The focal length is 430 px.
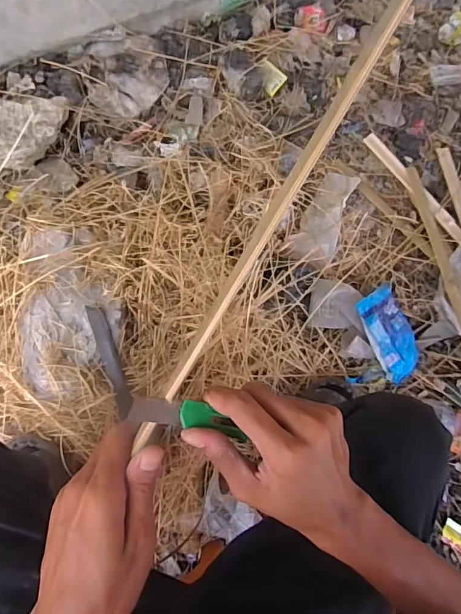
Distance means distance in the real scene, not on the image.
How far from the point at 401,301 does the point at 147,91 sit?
0.81 metres

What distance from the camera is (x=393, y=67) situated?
1.24 meters

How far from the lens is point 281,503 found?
0.992 feet

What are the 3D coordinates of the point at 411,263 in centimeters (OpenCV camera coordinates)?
(42.3, -10.1, 103.7)

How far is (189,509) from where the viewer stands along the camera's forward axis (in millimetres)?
773

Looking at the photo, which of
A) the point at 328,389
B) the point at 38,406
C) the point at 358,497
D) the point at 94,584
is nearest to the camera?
the point at 94,584

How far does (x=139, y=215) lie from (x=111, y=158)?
9.99 inches

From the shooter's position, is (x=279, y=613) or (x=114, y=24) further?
(x=114, y=24)

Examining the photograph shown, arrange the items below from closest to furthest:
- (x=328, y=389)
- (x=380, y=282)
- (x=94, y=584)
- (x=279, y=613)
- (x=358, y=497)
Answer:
(x=94, y=584), (x=358, y=497), (x=279, y=613), (x=328, y=389), (x=380, y=282)

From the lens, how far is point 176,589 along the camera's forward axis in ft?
1.66

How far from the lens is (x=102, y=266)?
83.2cm

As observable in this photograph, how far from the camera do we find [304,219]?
1025mm

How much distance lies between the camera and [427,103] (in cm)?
118.0

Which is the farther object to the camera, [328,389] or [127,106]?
[127,106]

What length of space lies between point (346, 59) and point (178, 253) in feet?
2.72

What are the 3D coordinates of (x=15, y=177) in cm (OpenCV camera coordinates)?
(-49.9, -29.7, 96.9)

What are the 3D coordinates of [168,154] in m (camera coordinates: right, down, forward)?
(-0.153, -0.368, 1.043)

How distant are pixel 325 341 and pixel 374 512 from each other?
612mm

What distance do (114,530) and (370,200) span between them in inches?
38.69

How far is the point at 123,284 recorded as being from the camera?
83.6 cm

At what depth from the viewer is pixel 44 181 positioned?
96.7 cm

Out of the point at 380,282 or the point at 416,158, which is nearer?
the point at 380,282

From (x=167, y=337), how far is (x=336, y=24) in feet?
3.42
